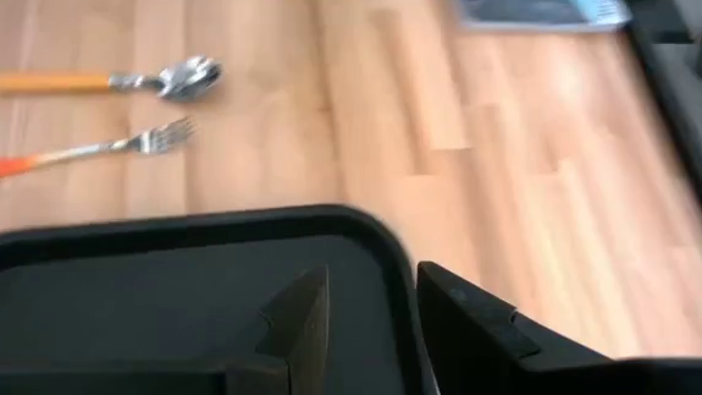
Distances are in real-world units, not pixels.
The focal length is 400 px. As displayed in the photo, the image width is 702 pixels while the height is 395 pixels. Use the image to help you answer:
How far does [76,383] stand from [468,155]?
0.405 meters

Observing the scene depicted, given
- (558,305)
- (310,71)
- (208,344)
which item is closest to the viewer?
(208,344)

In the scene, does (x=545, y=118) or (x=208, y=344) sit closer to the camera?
(x=208, y=344)

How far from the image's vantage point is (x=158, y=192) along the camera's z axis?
329 mm

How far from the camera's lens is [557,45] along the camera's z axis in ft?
1.622

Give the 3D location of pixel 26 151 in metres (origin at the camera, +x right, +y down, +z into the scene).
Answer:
(-0.271, -0.039, 0.320)

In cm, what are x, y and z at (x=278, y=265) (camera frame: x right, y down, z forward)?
(-6.0, 5.7, 32.7)

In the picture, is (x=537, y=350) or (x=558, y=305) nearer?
(x=537, y=350)

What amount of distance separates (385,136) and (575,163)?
21.4 cm

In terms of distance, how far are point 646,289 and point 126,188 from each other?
1.628 ft

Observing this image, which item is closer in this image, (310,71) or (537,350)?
(537,350)

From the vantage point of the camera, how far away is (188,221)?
307 mm

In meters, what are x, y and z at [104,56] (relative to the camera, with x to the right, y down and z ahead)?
(-0.233, -0.133, 0.367)

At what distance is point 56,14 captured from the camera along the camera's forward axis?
1.229 ft

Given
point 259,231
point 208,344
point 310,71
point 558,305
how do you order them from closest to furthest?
point 208,344
point 259,231
point 558,305
point 310,71

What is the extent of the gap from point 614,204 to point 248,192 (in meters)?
0.378

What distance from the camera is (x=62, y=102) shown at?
34.2 centimetres

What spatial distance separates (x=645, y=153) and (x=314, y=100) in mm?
382

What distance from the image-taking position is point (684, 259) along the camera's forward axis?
16.32 inches

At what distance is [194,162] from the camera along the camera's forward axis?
0.346m

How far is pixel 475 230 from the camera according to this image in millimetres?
378

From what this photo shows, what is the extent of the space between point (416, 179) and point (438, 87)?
11.6cm

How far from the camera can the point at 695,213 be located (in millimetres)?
439
